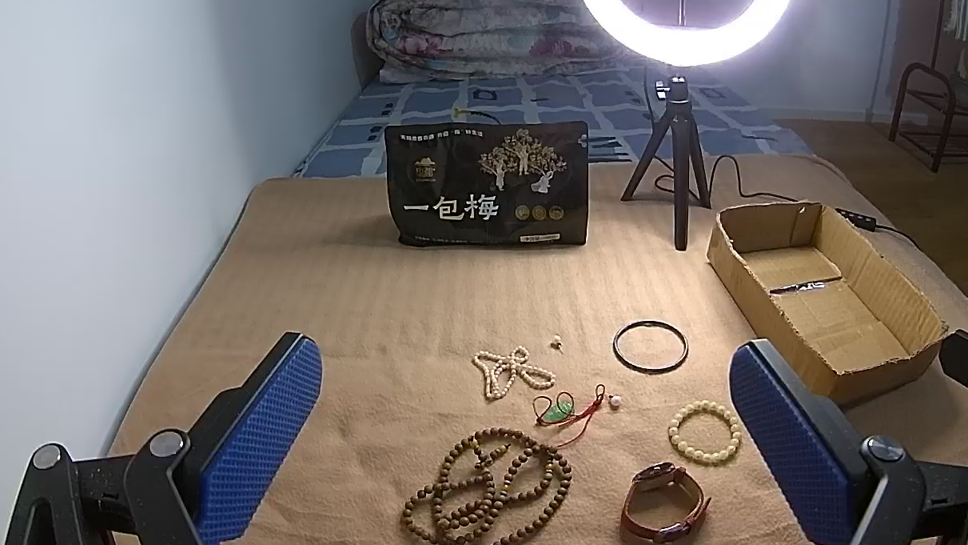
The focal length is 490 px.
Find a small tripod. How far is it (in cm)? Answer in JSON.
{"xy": [682, 157], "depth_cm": 57.1}
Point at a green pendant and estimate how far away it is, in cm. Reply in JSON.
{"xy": [566, 409], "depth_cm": 37.4}
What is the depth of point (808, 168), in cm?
76.1
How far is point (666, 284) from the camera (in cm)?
51.3
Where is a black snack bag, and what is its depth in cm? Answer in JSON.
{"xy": [486, 194], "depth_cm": 56.8}
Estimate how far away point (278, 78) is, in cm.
77.5
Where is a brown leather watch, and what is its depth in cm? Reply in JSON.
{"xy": [663, 504], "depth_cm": 29.2}
